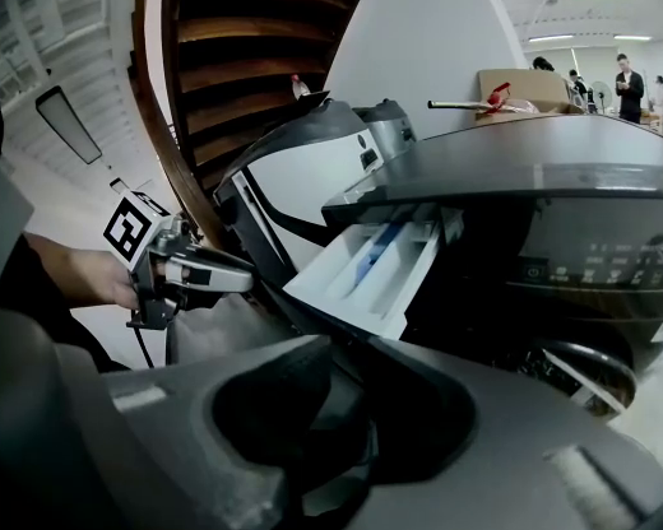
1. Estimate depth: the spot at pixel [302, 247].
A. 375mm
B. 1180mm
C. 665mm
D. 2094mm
C. 665mm
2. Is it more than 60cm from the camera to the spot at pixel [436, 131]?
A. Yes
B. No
A. Yes
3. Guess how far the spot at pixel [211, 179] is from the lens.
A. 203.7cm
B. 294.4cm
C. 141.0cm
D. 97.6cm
C. 141.0cm
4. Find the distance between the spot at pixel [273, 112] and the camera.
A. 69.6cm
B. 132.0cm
B. 132.0cm
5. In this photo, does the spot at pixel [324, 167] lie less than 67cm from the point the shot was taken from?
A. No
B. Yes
B. Yes
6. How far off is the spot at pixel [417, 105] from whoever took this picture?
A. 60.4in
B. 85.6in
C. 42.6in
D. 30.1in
C. 42.6in
